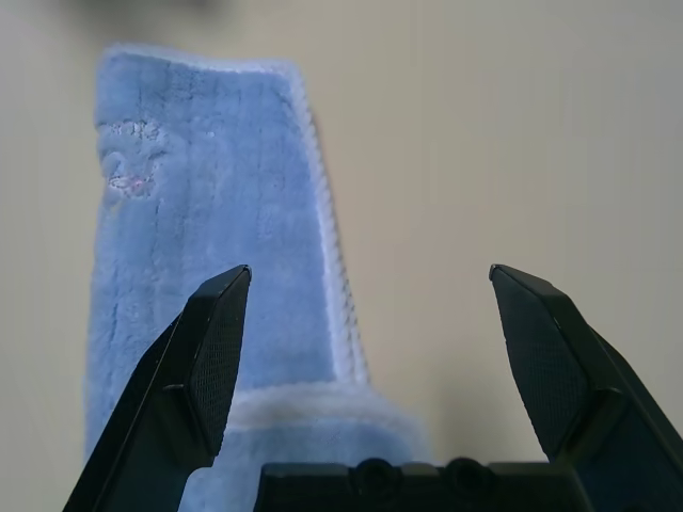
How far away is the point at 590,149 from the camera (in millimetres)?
241

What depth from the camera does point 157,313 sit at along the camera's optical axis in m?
0.178

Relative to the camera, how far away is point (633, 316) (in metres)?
0.217

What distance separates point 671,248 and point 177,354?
0.262m

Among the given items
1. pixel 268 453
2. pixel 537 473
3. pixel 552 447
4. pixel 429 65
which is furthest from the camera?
pixel 429 65

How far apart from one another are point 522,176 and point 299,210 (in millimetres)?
126

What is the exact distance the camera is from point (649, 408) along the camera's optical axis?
0.227 feet

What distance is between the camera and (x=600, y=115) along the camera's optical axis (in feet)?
0.814

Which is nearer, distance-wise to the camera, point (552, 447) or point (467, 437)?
point (552, 447)

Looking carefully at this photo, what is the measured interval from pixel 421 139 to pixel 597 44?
142mm

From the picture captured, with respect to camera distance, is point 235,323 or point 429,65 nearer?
point 235,323

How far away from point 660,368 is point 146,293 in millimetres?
251

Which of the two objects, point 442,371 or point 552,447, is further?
point 442,371

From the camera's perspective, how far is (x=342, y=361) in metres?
0.192

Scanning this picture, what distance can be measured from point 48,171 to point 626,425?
0.808 ft

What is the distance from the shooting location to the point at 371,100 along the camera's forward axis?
235 millimetres

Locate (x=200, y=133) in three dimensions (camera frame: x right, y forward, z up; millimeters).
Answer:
(-68, 210, 61)

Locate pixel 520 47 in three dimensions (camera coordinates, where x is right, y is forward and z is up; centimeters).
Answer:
(11.3, 25.5, 12.8)

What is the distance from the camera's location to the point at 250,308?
0.191m

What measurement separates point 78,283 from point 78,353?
3.2cm

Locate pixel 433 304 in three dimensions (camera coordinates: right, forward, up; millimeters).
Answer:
(49, 209, -24)

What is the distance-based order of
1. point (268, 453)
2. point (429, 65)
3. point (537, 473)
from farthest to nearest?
point (429, 65) > point (268, 453) > point (537, 473)

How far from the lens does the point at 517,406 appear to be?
20.1 cm
